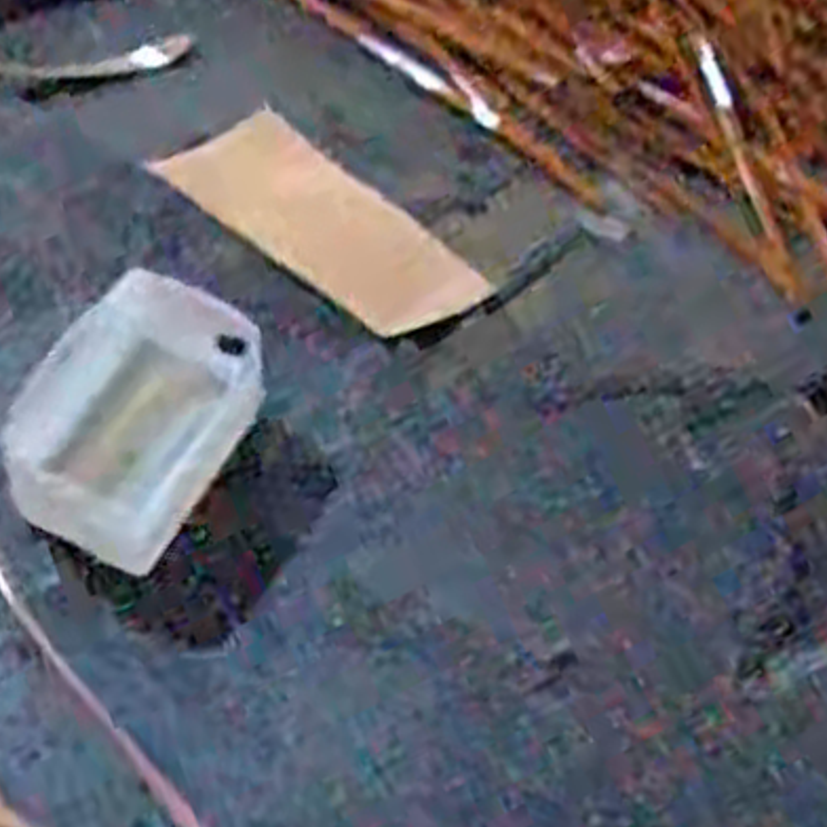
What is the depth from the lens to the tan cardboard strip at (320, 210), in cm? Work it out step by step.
Edge pixels: (148, 164), (494, 293)
Actual size across the view ≈ 16.9 cm
Apparent size = √((494 − 148)² + (293 − 164)²) = 369 px
Focal length ≈ 1630 px
Depth = focal length × actual size ÷ apparent size = 1630 × 16.9 ÷ 369 = 74.7 cm
